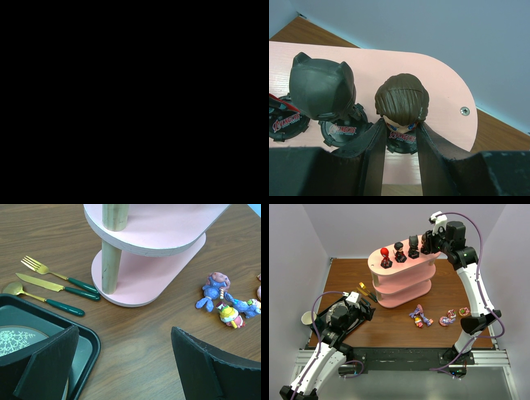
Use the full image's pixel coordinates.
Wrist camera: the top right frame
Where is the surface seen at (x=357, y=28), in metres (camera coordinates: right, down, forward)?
(-0.177, -0.277, 0.615)

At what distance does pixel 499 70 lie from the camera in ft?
1.465

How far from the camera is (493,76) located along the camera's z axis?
47.6cm

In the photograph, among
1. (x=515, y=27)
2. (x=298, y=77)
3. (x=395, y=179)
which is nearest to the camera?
(x=298, y=77)

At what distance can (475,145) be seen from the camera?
1.843 feet

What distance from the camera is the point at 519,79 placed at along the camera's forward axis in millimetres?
439

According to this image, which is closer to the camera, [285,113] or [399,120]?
[399,120]

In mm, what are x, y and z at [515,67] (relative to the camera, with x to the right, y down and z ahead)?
(293, -87, 413)

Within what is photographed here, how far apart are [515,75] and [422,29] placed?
289 millimetres

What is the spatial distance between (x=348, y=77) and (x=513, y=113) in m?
0.627

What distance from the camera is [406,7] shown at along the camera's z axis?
1.410ft

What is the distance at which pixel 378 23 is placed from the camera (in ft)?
1.751

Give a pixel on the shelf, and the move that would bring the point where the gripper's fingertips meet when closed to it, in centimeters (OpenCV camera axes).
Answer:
[440,94], offset (5.3, -2.6, 7.2)

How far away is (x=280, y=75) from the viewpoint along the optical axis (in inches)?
8.37

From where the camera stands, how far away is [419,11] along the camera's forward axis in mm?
421

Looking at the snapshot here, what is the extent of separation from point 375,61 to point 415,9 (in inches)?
10.76

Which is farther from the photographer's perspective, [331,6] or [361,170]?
[331,6]

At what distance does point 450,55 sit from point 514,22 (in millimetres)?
186
